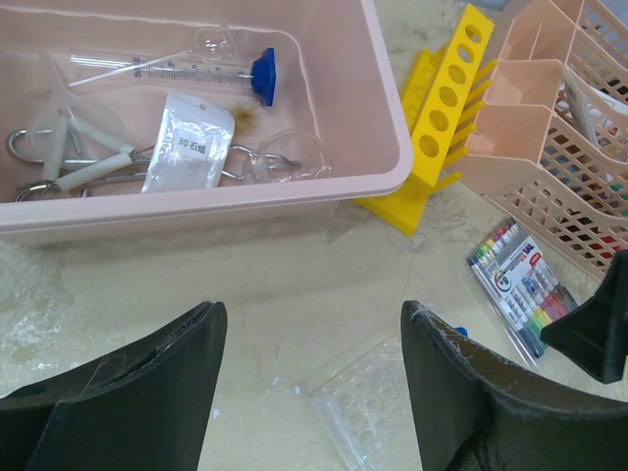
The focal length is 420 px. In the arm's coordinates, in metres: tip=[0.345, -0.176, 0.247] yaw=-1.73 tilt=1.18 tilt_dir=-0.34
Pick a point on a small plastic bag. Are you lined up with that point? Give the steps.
Small plastic bag: at (196, 125)
Spot straight below the gripper: (211, 347)
Error right in the image ~ -0.034 m
Error up in the image ~ 0.177 m
Image right, in the arm's axes = (cos(yaw), sin(yaw)) = (cos(-1.73), sin(-1.73)) = (-0.159, -0.987)
Image up, in the arm's axes = (-sin(yaw), cos(yaw)) = (0.987, -0.159)
Move = error right * image right + error up * image up = -0.034 * (-0.159, -0.987) + 0.177 * (0.987, -0.159) = (0.180, 0.005) m
Goal = tip + move = (0.345, -0.176) + (0.180, 0.005) = (0.525, -0.171) m
Distance to move = sqrt(0.180**2 + 0.005**2) = 0.180 m
Lined up (within 0.02 m)? 0.180 >= 0.02, so no
